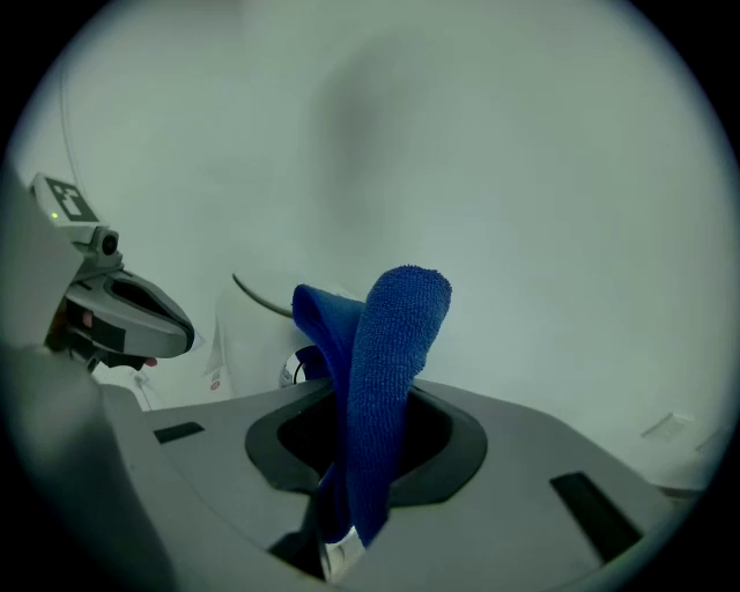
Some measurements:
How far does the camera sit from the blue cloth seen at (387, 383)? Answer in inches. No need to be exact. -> ~3 in
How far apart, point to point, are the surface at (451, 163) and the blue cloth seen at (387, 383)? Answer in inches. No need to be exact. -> ~11 in
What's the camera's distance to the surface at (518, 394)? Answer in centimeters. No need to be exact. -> ~28 cm
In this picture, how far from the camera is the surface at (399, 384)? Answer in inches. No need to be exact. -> ~3 in
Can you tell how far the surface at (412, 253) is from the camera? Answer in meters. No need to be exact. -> ~0.27 m
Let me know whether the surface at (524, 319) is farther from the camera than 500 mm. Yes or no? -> no
